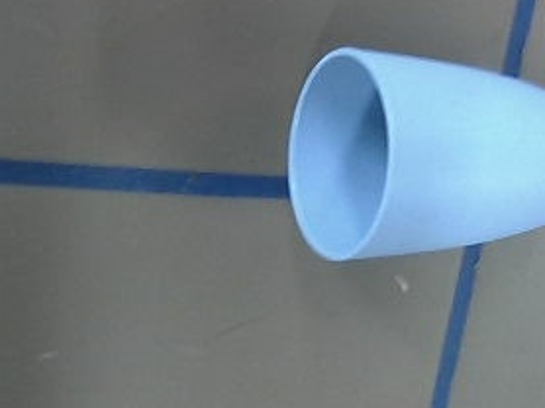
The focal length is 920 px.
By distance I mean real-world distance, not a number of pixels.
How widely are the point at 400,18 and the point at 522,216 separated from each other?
3.87 inches

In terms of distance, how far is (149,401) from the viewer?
0.391 m

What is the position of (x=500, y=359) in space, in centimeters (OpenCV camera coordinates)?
(11.3, 7.7, 45.0)

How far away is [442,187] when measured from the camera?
32.6cm

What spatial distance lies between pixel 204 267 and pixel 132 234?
0.114 feet

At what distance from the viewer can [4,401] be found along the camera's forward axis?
0.368m

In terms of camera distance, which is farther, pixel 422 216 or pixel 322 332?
pixel 322 332

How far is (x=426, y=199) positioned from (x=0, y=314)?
17.0 cm

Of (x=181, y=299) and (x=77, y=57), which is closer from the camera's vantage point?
(x=77, y=57)

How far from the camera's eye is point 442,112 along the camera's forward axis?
1.074 ft

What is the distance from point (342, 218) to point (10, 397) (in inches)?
5.95

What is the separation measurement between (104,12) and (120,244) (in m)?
0.091

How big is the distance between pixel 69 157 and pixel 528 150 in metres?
0.175

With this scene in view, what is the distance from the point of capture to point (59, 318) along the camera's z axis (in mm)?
368

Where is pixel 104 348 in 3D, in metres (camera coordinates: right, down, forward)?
(-0.069, 0.059, 0.377)

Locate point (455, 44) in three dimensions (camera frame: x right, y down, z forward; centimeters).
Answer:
(7.9, -6.9, 39.8)

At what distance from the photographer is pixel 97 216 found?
362mm

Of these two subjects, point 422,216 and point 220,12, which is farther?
point 220,12

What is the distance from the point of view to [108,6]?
344mm

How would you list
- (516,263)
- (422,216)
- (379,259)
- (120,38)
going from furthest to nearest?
(516,263)
(379,259)
(120,38)
(422,216)

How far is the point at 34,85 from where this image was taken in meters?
0.342

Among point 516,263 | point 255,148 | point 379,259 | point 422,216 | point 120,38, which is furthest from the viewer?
point 516,263

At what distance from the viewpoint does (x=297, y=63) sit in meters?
0.375
